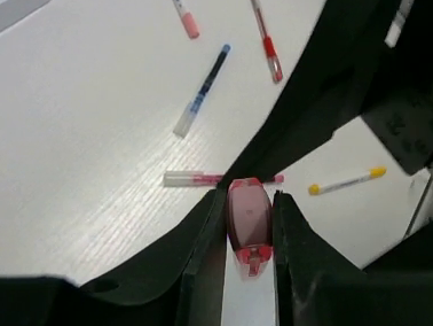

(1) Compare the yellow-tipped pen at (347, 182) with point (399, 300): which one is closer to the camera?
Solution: point (399, 300)
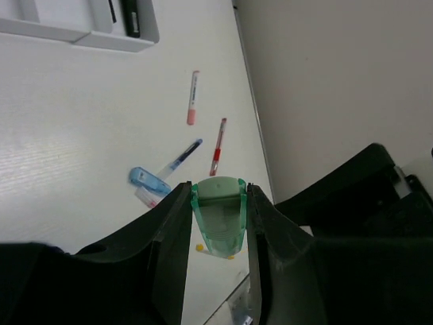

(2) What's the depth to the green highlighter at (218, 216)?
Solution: about 15.0 centimeters
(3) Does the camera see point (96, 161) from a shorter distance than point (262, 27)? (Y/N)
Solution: Y
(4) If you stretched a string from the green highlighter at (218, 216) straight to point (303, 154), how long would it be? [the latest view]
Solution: about 81.3 centimeters
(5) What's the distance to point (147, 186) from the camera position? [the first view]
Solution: about 48.2 centimeters
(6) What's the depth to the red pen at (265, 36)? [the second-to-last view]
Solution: about 60.1 centimeters
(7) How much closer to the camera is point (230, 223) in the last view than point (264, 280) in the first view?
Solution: 33.2 centimeters
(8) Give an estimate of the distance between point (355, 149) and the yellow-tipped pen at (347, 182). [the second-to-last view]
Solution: about 5.3 centimeters
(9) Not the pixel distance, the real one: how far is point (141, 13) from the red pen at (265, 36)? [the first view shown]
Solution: about 16.4 centimeters
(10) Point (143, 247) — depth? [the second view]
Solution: about 7.4 centimeters
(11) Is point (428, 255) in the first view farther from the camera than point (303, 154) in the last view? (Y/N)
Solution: N
